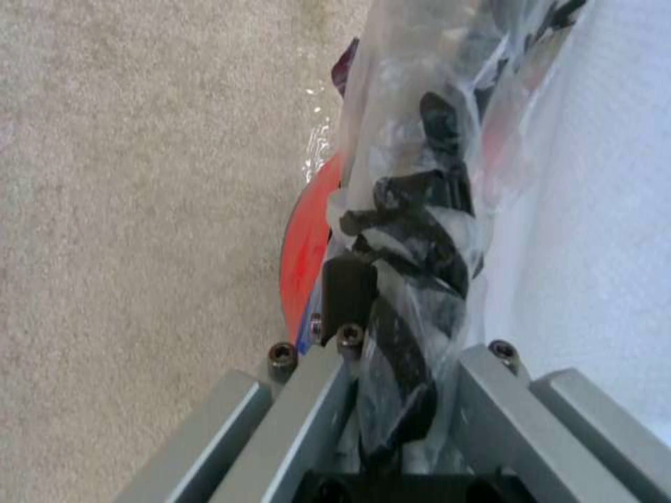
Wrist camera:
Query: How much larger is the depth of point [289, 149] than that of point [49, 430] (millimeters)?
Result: Point [289, 149] sits 119 millimetres further back.
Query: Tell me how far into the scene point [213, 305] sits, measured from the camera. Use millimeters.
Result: 369 millimetres from the camera.
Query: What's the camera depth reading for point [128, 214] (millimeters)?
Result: Close to 354 millimetres.
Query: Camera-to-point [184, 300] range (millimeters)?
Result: I'd say 360 millimetres.
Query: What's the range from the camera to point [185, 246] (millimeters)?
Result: Somewhere near 368 millimetres.
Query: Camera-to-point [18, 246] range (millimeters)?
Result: Looks like 319 millimetres.
